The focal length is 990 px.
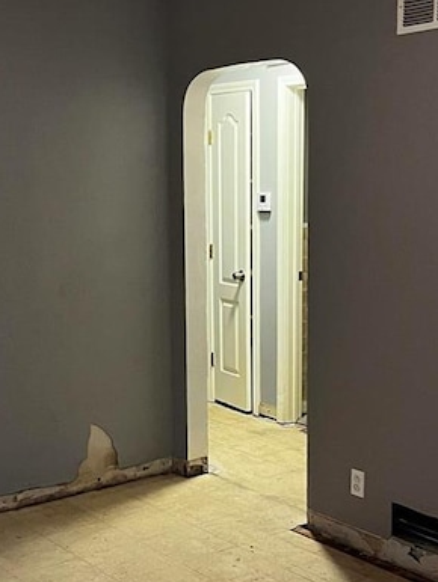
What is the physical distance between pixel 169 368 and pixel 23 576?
1.63 m

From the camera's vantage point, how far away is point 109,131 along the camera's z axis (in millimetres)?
4981

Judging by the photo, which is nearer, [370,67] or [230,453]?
[370,67]

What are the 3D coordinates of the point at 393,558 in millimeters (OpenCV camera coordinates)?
(730, 1127, 4144)

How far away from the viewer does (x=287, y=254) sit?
20.6ft

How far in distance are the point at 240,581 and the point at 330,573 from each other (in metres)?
0.38

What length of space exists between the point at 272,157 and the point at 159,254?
4.43 feet

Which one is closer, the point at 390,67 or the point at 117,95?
the point at 390,67

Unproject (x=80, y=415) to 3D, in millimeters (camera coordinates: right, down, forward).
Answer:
(-710, 640, 5005)

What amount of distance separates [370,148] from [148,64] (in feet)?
4.96

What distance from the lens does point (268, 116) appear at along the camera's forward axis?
6.24 metres

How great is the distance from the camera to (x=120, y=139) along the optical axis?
16.5 feet

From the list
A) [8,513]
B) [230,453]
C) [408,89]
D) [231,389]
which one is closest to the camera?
[408,89]

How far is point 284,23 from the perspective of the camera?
4441 mm

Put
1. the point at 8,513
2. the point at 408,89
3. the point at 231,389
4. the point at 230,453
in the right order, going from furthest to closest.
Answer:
1. the point at 231,389
2. the point at 230,453
3. the point at 8,513
4. the point at 408,89

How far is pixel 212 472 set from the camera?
5381 mm

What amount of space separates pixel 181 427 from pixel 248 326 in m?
1.39

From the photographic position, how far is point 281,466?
5.50 m

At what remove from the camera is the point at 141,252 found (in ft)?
16.9

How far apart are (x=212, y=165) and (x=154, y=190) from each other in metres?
1.60

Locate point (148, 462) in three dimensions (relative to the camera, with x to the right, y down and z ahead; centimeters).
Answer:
(-38, 93, 528)

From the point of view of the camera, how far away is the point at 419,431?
13.2ft

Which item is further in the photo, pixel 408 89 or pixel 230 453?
pixel 230 453
